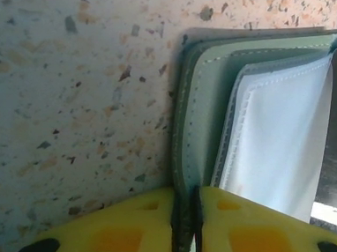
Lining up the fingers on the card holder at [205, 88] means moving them 4 mm to the right and 34 mm up.
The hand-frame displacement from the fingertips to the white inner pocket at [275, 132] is 26 mm to the right, 12 mm up and 17 mm forward.
